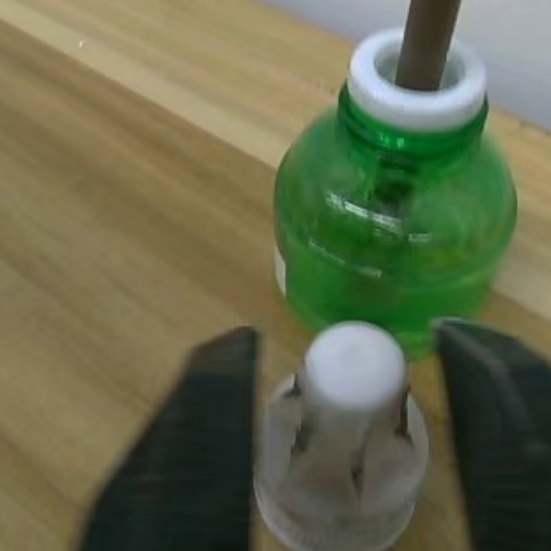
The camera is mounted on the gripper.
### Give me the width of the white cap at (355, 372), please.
0.5 inches

